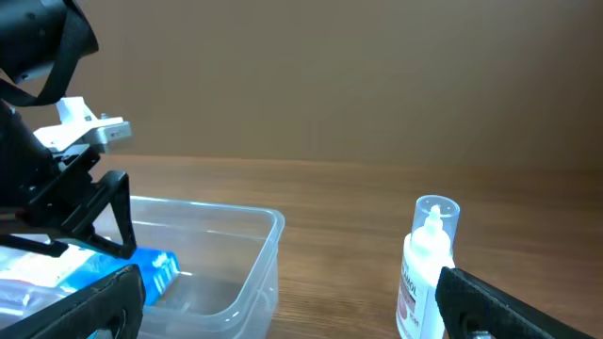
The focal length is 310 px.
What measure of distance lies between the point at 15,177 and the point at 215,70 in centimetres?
44.3

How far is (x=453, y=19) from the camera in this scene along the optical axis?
0.486 m

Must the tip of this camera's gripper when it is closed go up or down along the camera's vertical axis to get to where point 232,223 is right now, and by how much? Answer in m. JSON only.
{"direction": "down", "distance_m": 0.022}

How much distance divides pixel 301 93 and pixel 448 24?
27.0cm

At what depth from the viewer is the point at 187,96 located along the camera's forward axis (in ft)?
2.062

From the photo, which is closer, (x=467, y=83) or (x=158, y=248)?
(x=158, y=248)

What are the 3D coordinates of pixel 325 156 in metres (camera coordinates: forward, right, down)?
(0.634, 0.055, -0.024)

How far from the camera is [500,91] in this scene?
522mm

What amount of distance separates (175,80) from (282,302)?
1.625ft

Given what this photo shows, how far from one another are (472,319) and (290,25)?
54.3 centimetres

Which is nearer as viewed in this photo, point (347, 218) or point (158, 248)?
point (158, 248)

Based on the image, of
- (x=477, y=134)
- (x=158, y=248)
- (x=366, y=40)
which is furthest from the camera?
(x=477, y=134)

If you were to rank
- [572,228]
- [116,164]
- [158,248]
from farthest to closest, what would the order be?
[116,164], [572,228], [158,248]

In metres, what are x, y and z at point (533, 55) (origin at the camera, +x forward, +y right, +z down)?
(0.489, 0.380, -0.183)

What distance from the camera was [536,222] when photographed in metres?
0.418

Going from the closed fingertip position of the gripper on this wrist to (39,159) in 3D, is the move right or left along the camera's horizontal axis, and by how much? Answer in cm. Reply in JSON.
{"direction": "left", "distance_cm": 17.9}

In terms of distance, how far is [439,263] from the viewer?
0.221m

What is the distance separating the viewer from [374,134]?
0.594 metres

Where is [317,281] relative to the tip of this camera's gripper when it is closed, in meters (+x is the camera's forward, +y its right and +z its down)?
(0.247, 0.022, 0.091)

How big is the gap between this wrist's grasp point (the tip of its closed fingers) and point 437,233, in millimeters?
161

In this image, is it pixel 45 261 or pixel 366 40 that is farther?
pixel 366 40

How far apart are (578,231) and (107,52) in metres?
0.848

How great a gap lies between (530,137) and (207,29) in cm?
62.0

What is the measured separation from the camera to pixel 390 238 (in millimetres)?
403

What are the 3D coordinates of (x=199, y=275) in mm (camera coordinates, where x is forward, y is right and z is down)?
(354, -116, 125)

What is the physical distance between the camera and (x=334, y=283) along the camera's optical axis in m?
0.338

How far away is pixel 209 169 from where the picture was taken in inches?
24.82
